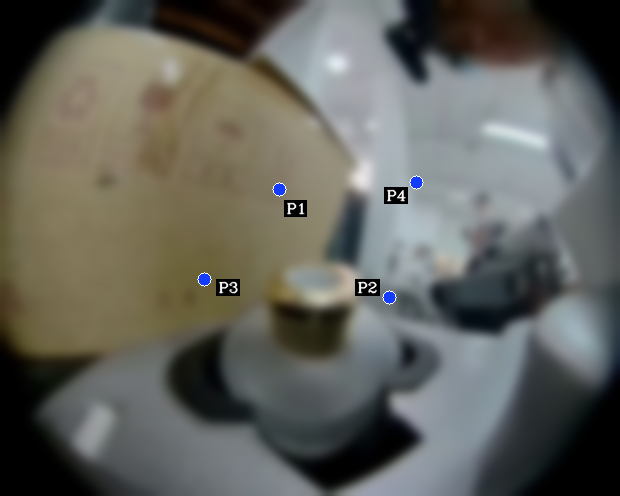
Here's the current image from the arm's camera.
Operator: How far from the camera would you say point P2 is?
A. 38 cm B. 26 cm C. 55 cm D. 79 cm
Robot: C
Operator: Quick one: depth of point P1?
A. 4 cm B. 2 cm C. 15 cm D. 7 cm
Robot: C
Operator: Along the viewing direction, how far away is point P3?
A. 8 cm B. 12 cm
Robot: B
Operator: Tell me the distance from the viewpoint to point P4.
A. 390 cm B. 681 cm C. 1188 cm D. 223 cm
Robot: A
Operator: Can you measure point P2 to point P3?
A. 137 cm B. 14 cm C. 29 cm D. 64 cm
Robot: D
